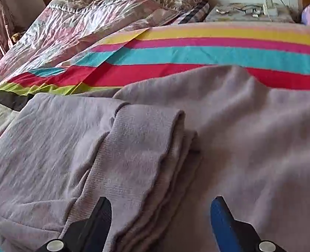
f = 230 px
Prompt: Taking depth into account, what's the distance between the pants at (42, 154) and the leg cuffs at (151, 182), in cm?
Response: Somewhere around 13.1 cm.

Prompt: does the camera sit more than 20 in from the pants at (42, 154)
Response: No.

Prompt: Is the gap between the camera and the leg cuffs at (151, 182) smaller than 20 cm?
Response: Yes.

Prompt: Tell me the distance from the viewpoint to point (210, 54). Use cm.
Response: Close to 34.3 cm.

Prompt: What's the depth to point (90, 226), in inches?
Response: I'd estimate 3.4 in.

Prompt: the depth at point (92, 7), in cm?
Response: It's roughly 141.4 cm from the lens.

